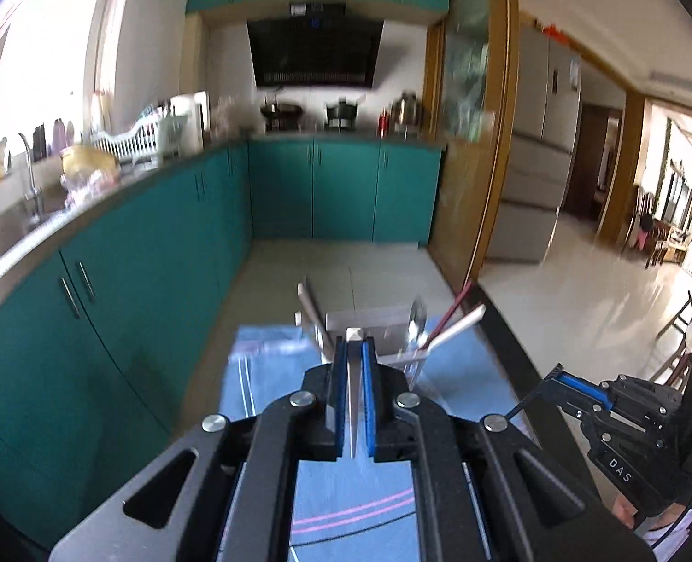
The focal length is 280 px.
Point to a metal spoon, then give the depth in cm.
(416, 324), 38.6 centimeters
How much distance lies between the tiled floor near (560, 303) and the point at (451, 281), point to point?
87.9 centimeters.
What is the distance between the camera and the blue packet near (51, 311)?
Not found.
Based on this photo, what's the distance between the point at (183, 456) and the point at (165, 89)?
200.4 centimeters.
